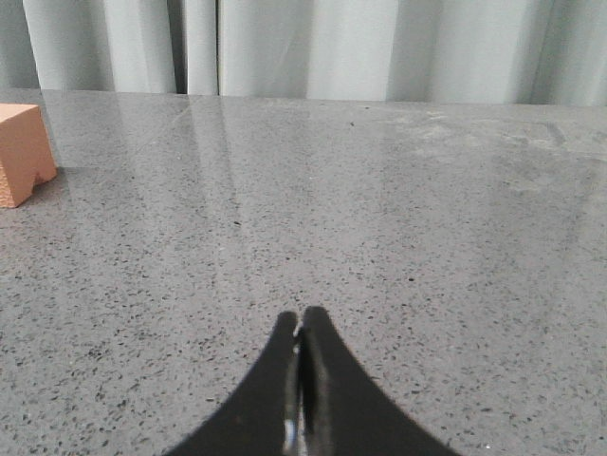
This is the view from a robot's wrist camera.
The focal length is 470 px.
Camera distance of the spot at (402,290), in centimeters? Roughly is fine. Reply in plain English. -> It's 26 cm away.
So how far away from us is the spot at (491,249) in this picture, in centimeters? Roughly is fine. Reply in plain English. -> The camera is 30 cm from the spot at (491,249).
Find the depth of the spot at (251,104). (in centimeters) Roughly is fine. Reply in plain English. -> Maybe 61 cm.
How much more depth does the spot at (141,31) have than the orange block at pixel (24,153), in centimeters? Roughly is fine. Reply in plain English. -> Depth difference is 26 cm.
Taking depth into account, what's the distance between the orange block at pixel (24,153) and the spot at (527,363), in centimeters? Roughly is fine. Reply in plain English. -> Somewhere around 36 cm.
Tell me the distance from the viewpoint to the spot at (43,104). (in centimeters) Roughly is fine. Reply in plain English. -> Roughly 59 cm.
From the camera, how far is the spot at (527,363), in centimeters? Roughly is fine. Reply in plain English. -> Close to 22 cm.
